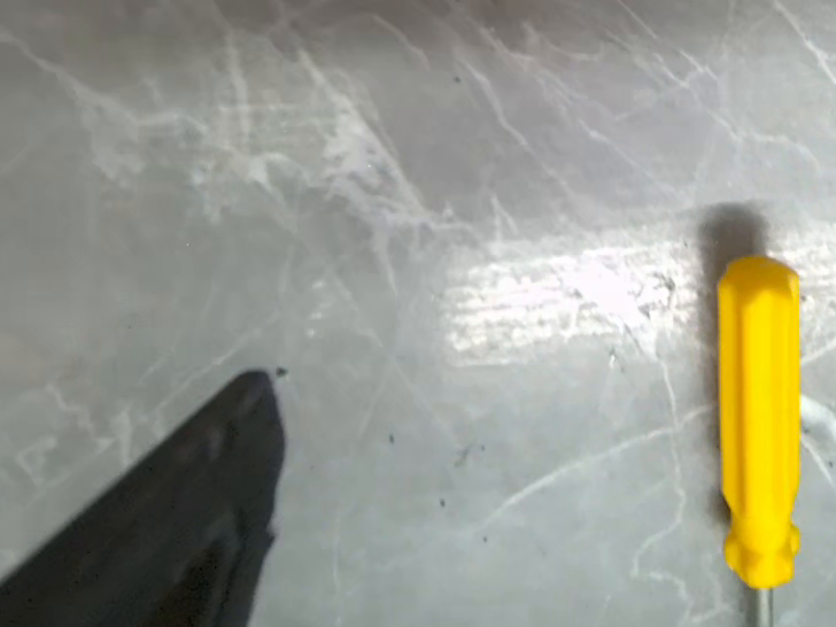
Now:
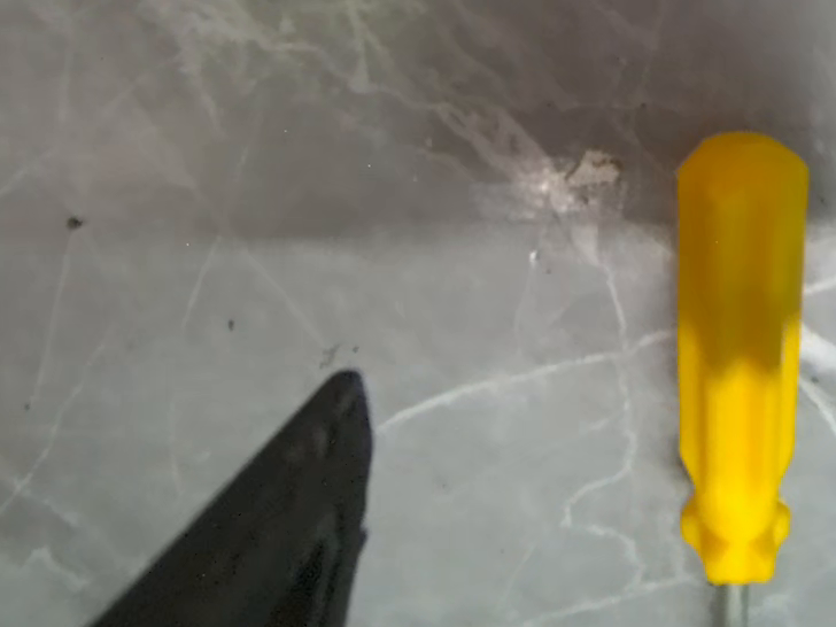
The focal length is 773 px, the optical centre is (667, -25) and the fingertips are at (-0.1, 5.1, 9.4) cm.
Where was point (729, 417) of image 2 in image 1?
[759, 452]
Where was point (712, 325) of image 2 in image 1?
[744, 384]
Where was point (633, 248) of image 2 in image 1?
[680, 346]
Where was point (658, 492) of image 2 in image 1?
[702, 536]
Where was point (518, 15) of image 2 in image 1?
[604, 191]
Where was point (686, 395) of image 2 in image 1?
[727, 442]
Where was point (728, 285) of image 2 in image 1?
[754, 352]
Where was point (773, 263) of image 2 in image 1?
[783, 339]
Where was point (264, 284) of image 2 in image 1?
[418, 404]
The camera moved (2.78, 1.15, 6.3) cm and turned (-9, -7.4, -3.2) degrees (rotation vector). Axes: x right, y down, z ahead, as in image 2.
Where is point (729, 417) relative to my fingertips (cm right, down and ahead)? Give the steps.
Same point in image 1: (759, 452)
Lens distortion: small, but non-square pixels can throw off triangulation
Depth by eye ≈ 10.8 cm
Right of the camera ≈ 0.9 cm
Down from the camera ≈ 5.8 cm
From the fingertips = (right, down, depth) - fingertips = (0.9, 5.8, 10.8) - (-0.1, 5.1, 9.4) = (1.0, 0.7, 1.4) cm
Would the fingertips close on that exact spot? maybe
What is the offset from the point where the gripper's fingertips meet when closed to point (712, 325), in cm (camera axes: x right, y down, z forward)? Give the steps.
Same point in image 1: (744, 384)
Lens distortion: small
Corrected for the turn = (744, 384) rotated by (9, 7.4, 3.2) degrees = (819, 251)
Disparity in x = 819 - 712 = 107 px
Pixels from centre = 819 - 667 = 152 px
Depth = (focal length · move right - pixels from centre · move ahead) / disparity = (773 · 2.78 - 152 · 6.3) / 107 = (2148.94 - 957.6) / 107 = 1191.34 / 107 = 11.1 cm
Right of the camera ≈ 0.7 cm
Down from the camera ≈ 4.7 cm
From the fingertips = (right, down, depth) - fingertips = (0.7, 4.7, 11.1) - (-0.1, 5.1, 9.4) = (0.8, -0.4, 1.7) cm
Would the fingertips close on that exact spot? no
